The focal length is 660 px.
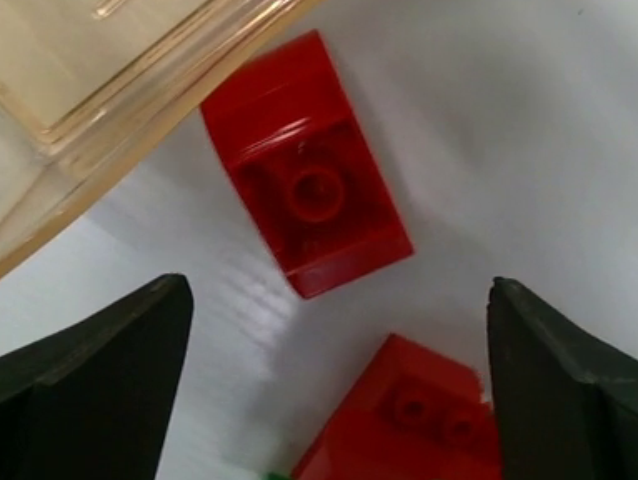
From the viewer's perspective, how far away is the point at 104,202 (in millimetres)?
173

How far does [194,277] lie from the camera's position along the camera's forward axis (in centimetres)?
18.4

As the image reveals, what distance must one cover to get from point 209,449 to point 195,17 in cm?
13.2

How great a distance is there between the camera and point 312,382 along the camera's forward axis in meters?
0.202

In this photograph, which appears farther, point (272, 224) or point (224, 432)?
point (224, 432)

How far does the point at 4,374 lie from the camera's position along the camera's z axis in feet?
0.306

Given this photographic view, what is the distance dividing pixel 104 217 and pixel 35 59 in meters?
0.043

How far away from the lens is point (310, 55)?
5.66 inches

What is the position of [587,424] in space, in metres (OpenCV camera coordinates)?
(0.031, 0.021, 0.074)

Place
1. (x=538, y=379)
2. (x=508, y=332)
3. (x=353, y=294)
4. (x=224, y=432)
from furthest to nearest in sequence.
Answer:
(x=224, y=432) → (x=353, y=294) → (x=508, y=332) → (x=538, y=379)

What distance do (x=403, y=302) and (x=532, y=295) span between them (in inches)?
2.67

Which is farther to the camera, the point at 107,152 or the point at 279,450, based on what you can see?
the point at 279,450

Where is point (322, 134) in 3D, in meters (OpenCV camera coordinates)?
(0.001, -0.024, 0.146)

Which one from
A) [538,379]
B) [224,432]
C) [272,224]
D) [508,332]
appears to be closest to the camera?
[538,379]

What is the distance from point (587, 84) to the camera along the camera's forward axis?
0.541 feet

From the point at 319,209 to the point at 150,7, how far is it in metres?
0.061

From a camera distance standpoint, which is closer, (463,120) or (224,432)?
(463,120)

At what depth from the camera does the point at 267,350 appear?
196 millimetres

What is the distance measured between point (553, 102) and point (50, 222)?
125mm

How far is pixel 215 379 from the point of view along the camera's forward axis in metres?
0.200

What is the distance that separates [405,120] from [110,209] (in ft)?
0.264

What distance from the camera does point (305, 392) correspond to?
20.4cm

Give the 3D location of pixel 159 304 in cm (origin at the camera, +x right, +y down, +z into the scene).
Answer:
(-3.2, 1.3, 13.3)
